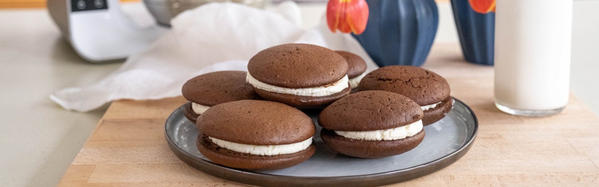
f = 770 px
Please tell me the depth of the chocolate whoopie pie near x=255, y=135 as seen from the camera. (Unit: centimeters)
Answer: Around 55.7 centimeters
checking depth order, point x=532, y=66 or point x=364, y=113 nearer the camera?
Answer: Point x=364, y=113
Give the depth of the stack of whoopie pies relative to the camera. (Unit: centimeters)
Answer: Around 61.8 centimeters
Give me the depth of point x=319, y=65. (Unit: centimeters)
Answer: Around 62.5 centimeters
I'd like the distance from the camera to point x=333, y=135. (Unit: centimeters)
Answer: Around 59.6 centimeters
